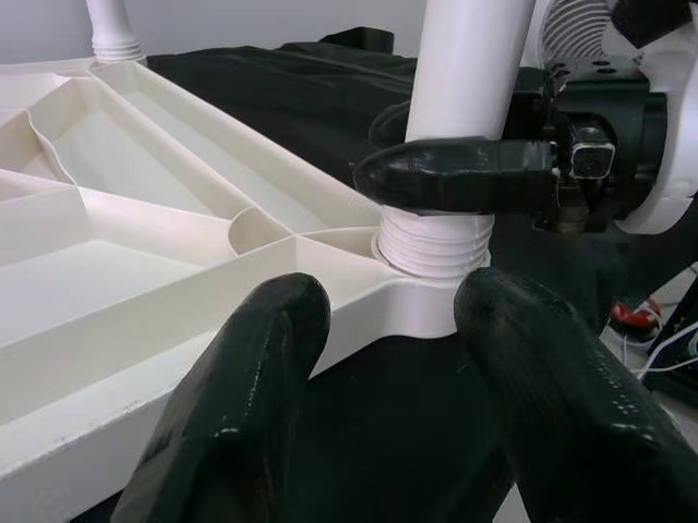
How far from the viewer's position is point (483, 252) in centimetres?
19.4

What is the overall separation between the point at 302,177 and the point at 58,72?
1.003 feet

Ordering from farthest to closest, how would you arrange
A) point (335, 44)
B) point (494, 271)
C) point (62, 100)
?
point (335, 44), point (62, 100), point (494, 271)

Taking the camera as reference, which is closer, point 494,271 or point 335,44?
point 494,271

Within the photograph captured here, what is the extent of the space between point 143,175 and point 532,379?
29.2 cm

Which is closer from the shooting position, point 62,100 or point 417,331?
point 417,331

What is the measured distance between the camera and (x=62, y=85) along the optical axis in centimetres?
37.6

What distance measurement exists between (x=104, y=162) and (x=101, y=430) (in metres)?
0.250

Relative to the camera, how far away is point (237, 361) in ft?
0.211

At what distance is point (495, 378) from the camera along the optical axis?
3.12 inches

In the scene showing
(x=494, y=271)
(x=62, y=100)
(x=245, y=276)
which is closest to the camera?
(x=494, y=271)

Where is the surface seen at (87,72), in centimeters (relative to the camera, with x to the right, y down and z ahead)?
(-25.8, -17.3, 42.3)

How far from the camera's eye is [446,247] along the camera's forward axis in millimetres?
182

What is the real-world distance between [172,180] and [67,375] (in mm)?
170

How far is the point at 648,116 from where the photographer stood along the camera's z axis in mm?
142

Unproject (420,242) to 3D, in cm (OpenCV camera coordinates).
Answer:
(2.6, -0.5, 18.3)

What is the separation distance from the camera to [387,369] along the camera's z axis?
193 millimetres

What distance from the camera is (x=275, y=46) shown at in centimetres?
73.3

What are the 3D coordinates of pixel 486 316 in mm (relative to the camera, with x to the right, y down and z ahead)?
(25, 12, 85)

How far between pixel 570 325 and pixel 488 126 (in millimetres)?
112

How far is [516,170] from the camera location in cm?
15.0

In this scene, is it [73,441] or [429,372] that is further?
[429,372]

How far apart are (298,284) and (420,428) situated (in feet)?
0.358
